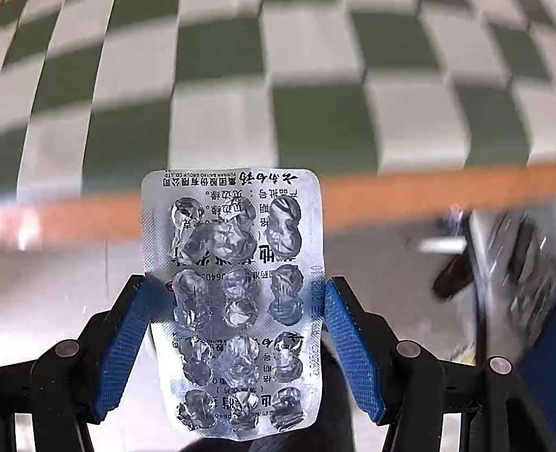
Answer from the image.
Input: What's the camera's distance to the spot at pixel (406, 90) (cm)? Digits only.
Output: 23.1
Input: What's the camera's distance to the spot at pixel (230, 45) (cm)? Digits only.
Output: 24.1
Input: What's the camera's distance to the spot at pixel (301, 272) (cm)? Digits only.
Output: 12.3
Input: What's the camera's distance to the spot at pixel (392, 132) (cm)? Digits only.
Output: 22.7
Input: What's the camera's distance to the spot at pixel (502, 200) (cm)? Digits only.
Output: 24.9
